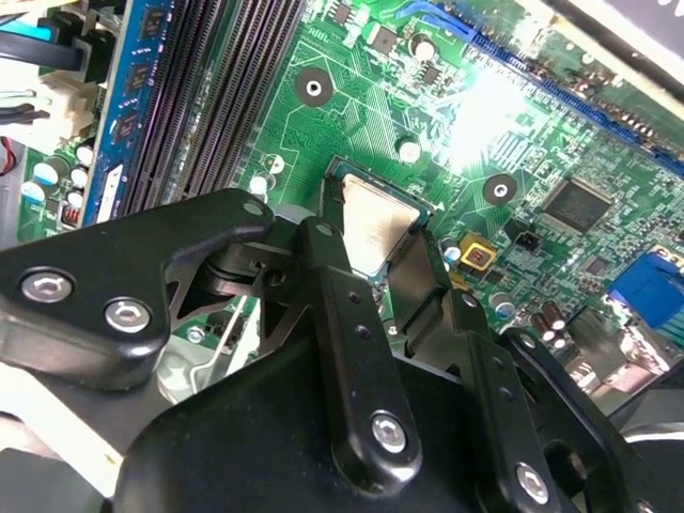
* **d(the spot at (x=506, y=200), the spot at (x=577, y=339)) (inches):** 2.8
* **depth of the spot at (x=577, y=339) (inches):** 7.0
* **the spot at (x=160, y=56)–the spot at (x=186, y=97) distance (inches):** 0.5
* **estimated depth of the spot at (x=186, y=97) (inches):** 5.3
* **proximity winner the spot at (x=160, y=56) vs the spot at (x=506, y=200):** spot at (x=160, y=56)
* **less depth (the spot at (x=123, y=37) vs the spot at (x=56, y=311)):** spot at (x=56, y=311)
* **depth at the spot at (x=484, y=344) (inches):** 4.1
